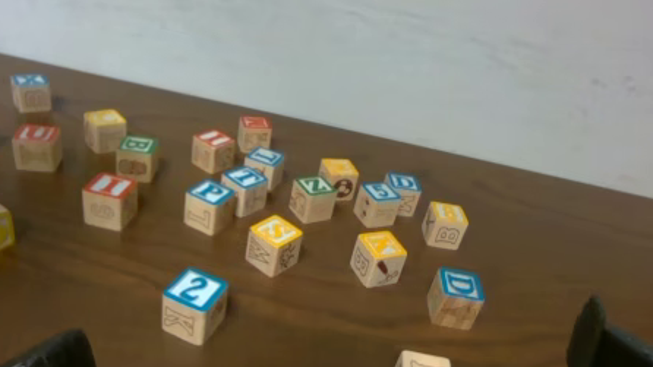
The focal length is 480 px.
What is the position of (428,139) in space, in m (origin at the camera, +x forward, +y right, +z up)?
(0.619, 0.132, 0.057)

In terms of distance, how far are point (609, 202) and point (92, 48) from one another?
678 mm

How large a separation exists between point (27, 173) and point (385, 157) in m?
0.371

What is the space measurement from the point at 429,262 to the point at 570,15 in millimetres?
342

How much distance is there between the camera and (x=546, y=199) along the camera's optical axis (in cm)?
56.7

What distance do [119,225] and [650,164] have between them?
633mm

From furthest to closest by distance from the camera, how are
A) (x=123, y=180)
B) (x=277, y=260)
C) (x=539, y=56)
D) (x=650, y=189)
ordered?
(x=650, y=189)
(x=539, y=56)
(x=123, y=180)
(x=277, y=260)

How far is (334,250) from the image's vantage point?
0.398 meters

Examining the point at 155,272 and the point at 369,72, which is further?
the point at 369,72

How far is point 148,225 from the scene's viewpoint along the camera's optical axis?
1.234ft

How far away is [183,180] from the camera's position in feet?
1.452

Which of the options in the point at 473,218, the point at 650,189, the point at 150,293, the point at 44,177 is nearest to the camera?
the point at 150,293

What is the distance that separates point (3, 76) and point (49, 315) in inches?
15.64

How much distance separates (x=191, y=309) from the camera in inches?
10.83

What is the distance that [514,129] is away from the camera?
0.603 m

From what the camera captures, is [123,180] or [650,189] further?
[650,189]

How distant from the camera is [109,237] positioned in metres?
0.355

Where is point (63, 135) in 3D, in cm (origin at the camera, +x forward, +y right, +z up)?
(46.9, -26.0, 4.8)

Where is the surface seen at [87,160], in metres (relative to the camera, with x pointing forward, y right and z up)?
(0.439, -0.221, 0.022)

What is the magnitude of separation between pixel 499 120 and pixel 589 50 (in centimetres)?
12.4

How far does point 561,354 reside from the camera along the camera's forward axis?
346 mm

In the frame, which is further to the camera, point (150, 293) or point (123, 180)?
point (123, 180)

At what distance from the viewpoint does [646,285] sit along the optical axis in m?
0.447
